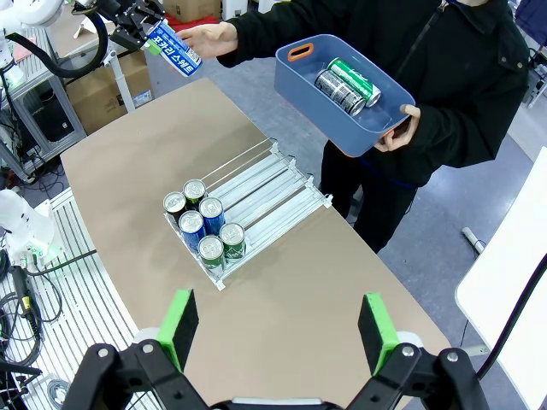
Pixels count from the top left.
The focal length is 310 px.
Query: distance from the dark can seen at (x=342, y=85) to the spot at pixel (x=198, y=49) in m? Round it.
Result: Approximately 0.33 m
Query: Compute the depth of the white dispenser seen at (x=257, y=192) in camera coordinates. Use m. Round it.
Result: Approximately 0.83 m
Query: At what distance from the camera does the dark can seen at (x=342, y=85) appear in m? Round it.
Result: Approximately 0.61 m
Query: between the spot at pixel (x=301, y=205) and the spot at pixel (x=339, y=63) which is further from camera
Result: The spot at pixel (x=301, y=205)
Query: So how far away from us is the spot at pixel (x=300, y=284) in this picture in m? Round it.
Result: Approximately 0.73 m
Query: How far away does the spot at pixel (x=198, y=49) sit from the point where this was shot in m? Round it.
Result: Approximately 0.60 m
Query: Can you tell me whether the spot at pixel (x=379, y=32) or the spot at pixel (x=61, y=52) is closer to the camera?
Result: The spot at pixel (x=379, y=32)
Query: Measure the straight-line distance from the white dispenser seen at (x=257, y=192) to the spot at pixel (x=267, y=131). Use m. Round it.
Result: Approximately 1.35 m
